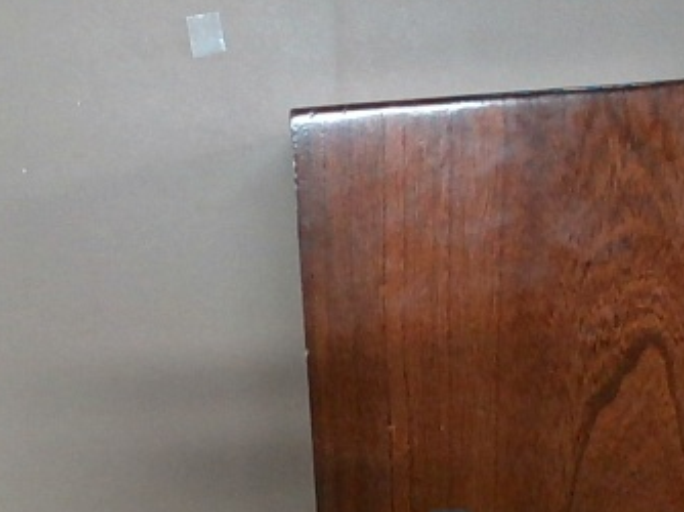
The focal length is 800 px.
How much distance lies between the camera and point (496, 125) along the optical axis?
36.7cm

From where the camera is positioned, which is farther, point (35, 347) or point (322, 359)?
point (35, 347)

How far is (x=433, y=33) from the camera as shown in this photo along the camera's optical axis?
22.35 inches

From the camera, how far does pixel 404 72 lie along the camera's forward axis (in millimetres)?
569

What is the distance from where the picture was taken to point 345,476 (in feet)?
1.240

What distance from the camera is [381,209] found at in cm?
36.7

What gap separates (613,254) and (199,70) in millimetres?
318

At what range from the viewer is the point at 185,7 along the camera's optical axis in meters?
0.554

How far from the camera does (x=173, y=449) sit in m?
0.584

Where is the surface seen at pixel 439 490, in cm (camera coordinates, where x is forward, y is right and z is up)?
(38.1, 4.4, -11.0)

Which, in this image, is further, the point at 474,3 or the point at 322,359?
the point at 474,3

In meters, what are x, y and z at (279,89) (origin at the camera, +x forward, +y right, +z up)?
(0.564, -0.046, 0.119)

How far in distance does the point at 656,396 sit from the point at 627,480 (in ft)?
0.136

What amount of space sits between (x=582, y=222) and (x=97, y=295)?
1.154 ft

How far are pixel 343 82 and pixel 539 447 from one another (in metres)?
0.295

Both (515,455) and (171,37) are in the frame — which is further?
(171,37)

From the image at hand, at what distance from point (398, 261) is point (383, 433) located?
0.265ft

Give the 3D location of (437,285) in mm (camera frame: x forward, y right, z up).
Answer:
(372, 42, -13)

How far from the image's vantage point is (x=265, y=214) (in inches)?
22.52

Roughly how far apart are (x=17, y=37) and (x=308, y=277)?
0.330 meters

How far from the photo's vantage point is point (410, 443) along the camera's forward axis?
37.8 cm
